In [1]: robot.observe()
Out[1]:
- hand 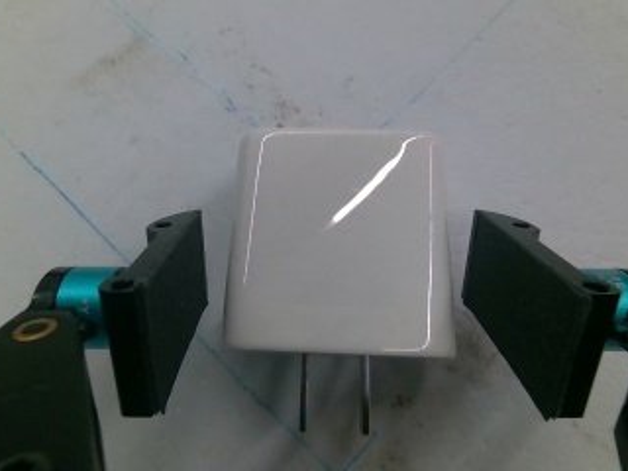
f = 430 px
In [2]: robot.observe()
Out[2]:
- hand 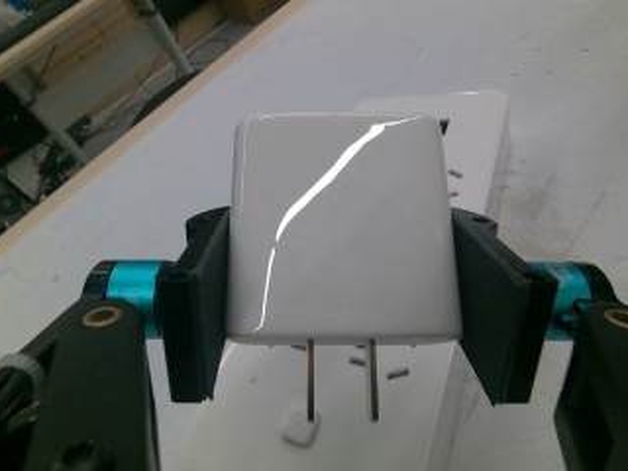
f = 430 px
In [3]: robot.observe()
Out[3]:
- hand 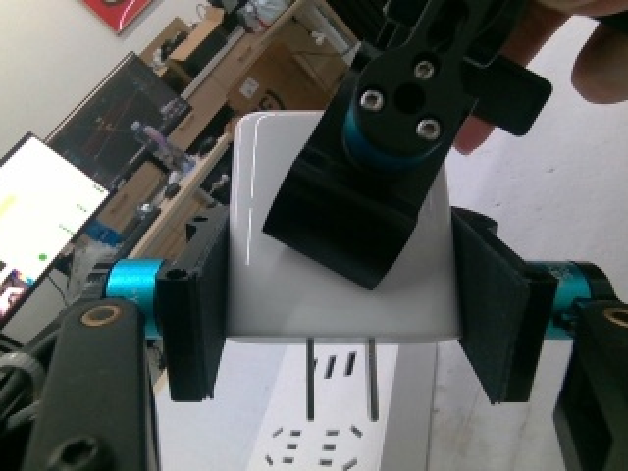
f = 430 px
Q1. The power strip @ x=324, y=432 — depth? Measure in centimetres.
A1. Looks like 19.5 centimetres.

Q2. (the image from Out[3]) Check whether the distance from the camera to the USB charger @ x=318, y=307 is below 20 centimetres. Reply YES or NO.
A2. YES

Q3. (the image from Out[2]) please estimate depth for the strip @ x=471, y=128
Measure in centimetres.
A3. Close to 21.2 centimetres.

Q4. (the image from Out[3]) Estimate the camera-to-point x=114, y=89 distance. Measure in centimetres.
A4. Its depth is about 168.1 centimetres.

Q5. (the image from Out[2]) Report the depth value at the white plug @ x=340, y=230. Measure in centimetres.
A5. 7.5 centimetres, roughly.

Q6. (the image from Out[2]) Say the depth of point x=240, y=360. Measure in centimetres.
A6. The depth is 16.8 centimetres.

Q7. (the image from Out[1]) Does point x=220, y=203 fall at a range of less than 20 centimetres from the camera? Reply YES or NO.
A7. YES

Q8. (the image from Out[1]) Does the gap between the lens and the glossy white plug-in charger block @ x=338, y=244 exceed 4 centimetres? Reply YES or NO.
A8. YES

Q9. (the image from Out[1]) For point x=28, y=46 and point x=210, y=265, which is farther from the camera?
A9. The farther one is point x=28, y=46.

